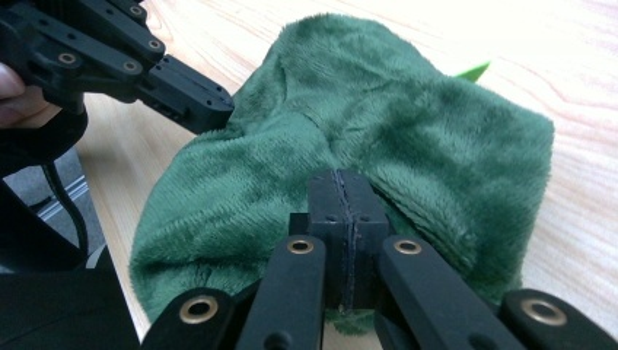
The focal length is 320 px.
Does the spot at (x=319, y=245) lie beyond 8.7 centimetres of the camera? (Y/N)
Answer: N.
